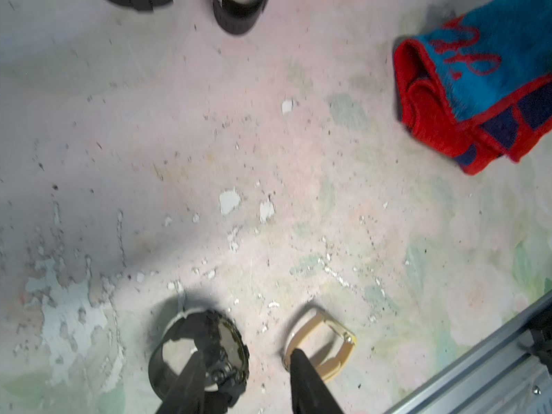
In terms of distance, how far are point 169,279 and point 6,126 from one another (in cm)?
15.9

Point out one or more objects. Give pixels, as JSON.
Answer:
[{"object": "black watch", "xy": [210, 344]}]

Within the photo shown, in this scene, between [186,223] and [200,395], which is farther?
[186,223]

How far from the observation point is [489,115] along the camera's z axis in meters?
0.247

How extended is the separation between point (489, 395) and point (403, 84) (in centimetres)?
33.8

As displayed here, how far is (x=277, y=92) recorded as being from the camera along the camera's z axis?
0.223m

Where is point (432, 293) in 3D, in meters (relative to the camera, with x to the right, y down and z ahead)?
(0.166, 0.087, 0.268)

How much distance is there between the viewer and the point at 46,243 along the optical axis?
15.2cm

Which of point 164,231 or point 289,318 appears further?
point 289,318

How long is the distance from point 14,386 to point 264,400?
0.638 feet

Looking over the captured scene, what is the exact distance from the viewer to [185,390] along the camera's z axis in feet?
0.235

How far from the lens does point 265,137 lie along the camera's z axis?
0.217 metres

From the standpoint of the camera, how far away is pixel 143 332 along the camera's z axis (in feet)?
0.558

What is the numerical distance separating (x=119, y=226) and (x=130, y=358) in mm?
99

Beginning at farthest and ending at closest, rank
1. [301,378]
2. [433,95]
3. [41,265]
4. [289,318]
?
[433,95] > [289,318] > [41,265] > [301,378]

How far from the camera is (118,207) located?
0.170 m

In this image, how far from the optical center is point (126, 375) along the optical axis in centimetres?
16.4

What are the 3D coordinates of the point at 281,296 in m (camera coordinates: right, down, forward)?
(0.003, 0.077, 0.211)
